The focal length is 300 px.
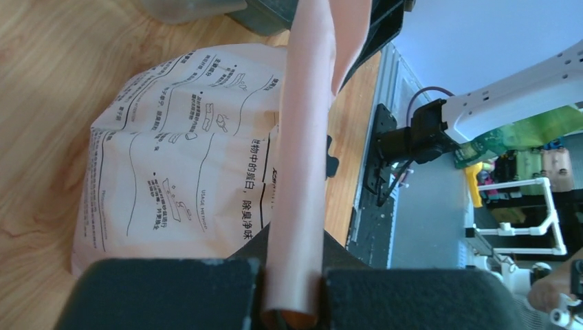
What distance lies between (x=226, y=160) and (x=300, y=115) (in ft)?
0.352

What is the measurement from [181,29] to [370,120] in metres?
0.386

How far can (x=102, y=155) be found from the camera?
18.9 cm

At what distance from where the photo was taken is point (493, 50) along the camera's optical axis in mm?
685

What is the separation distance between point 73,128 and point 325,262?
0.269m

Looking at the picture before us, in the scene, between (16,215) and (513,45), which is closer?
(16,215)

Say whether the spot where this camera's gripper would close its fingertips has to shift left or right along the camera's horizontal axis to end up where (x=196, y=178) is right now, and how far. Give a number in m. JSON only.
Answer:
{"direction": "left", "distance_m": 0.056}

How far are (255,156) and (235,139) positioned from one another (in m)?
0.017

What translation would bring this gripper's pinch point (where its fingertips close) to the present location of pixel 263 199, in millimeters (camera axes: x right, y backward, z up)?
(-17, -14, 0)

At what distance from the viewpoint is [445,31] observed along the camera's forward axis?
26.59 inches

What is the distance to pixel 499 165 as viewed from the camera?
3.627m

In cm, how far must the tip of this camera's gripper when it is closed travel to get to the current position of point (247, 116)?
6.6

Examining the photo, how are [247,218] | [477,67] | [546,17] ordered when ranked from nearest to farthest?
[247,218]
[546,17]
[477,67]

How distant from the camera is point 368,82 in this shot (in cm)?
62.1

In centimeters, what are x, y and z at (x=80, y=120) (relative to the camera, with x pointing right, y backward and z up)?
(-18.6, -25.3, 4.1)

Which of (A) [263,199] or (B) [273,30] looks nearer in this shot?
(A) [263,199]

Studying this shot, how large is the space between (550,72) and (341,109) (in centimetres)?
28.9

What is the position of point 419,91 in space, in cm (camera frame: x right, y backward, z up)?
(31.9, -76.7, 19.7)

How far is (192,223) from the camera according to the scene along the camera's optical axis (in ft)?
0.553

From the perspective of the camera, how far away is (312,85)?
0.076 metres

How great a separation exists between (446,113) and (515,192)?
12.323 feet

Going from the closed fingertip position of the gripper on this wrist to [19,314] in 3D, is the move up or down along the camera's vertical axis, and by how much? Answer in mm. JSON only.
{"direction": "down", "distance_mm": 86}

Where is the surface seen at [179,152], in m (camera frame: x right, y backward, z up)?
(-0.069, -0.176, 0.009)

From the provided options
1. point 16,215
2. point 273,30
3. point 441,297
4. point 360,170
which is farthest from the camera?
point 360,170

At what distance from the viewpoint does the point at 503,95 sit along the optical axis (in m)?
0.406

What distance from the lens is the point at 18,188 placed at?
0.718ft

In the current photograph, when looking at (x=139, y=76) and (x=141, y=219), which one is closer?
(x=141, y=219)
